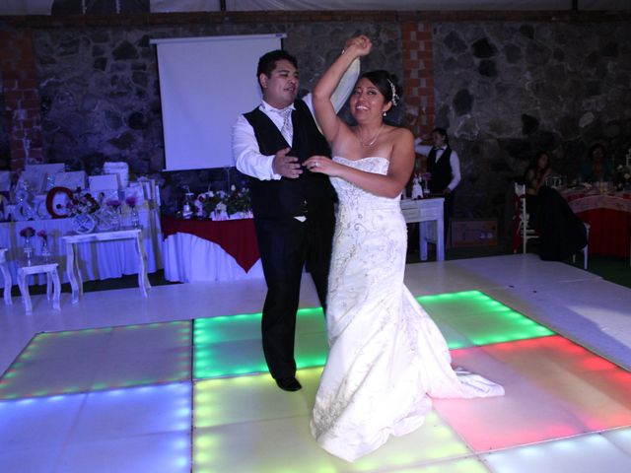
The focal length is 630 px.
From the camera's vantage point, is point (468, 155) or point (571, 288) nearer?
point (571, 288)

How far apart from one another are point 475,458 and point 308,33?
6.72 metres

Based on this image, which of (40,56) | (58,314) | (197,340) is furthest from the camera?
(40,56)

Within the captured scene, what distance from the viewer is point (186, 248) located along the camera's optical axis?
6.29 m

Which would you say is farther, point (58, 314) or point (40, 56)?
point (40, 56)

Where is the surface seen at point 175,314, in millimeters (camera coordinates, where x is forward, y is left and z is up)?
(5125, 1135, -638)

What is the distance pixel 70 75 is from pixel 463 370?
252 inches

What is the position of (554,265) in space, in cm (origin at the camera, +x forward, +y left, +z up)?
(625, -237, -29)

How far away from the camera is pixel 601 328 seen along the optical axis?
424 cm

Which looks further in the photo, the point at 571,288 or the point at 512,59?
the point at 512,59

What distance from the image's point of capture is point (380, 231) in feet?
9.37

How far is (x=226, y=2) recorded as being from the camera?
8.11 metres

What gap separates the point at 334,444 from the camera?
8.71 feet

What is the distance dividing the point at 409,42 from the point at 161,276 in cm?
457

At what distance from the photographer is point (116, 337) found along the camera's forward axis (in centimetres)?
457

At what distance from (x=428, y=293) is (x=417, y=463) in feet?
9.54

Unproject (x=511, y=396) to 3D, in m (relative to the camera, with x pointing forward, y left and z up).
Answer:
(3.16, -0.98, -0.80)

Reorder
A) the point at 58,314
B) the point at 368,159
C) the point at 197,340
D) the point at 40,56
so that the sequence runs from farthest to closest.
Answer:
the point at 40,56, the point at 58,314, the point at 197,340, the point at 368,159

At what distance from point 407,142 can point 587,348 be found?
6.30 feet

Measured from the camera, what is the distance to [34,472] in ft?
8.77

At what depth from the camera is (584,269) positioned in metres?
6.14

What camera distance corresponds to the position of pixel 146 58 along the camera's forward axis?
7.92 metres

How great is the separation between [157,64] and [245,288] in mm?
3568
